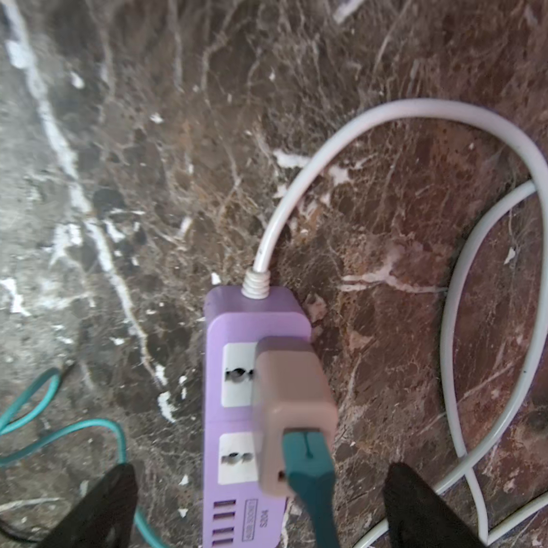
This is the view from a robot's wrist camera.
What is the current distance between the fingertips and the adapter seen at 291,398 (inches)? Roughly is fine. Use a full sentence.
The gap between the jaw tips and the adapter seen at 291,398 is about 1in.
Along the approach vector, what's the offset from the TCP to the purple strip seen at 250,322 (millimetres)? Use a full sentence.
Depth-wise, along the approach, the purple strip seen at 250,322 lies in front of the fingers by 62mm.
